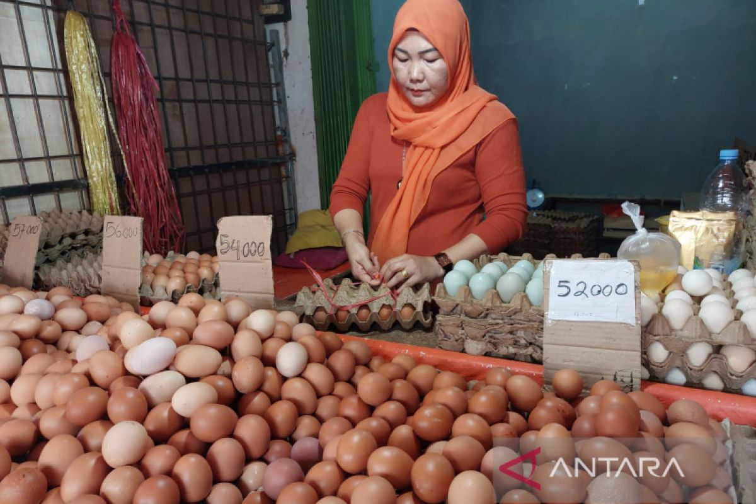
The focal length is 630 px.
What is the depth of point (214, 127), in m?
2.72
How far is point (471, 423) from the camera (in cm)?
90.2
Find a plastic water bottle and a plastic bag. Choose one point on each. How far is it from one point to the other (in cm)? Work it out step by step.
Plastic water bottle: at (728, 200), depth ≈ 185.6 cm
Plastic bag: at (650, 254), depth ≈ 117.5 cm
Gap in the image plane ≈ 54.9 cm
Depth gap = 185.6 - 117.5 = 68.1 cm
Straight-line distance = sqrt(gap in the image plane^2 + depth gap^2) = sqrt(54.9^2 + 68.1^2) = 87.5 cm
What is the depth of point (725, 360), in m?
0.98
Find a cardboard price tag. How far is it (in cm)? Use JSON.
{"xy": [592, 319], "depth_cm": 98.0}
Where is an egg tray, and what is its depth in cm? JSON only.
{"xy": [359, 296], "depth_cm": 136.9}
